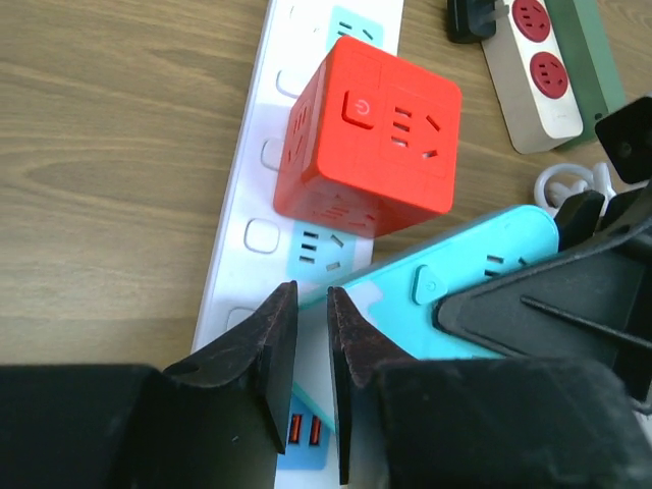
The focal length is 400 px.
Tell me how far into the scene the spot at pixel [320, 40] sits, measured from the camera. Measure in centimeters.
21.5
What distance is the spot at pixel [356, 130] from the camera at (centimeters)?
14.7
Quick one: depth of the spot at pixel [293, 109] (centimeters)?
19.2
Who's farther from the camera here, the spot at pixel [419, 119] or the spot at pixel [289, 350]?
spot at pixel [419, 119]
What's the difference between how far the spot at pixel [248, 448] is and how far the spot at pixel [540, 448] is from the camera (centimeters)?
3.5
how far away is the spot at pixel [419, 119] from the spot at pixel [540, 448]
Measure in centimeters.
14.7
